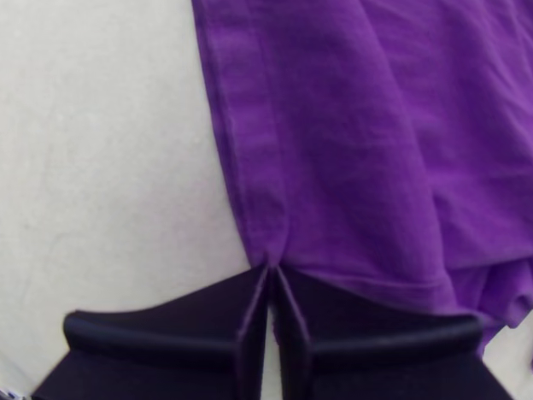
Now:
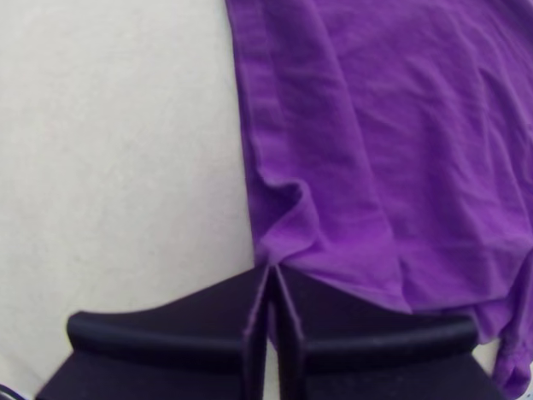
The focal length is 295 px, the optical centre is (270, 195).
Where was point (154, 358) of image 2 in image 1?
on the gripper
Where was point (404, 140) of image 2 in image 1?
[422, 34]
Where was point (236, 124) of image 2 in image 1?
[193, 26]
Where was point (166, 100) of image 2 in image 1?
[110, 16]
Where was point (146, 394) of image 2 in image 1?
on the gripper
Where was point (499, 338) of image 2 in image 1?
out of view
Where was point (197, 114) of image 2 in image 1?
[146, 24]
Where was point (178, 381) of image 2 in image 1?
on the gripper
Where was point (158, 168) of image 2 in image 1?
[102, 96]
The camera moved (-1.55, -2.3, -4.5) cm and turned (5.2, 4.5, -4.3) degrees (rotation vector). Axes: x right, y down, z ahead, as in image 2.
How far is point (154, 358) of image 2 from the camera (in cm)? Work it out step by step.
Match in image 1: it moves with the camera, so can't triangulate
Estimated depth ≈ 3.7 cm
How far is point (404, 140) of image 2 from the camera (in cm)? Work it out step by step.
Match in image 1: (422, 34)
Lens distortion: too large to triangulate
Estimated depth ≈ 15.5 cm
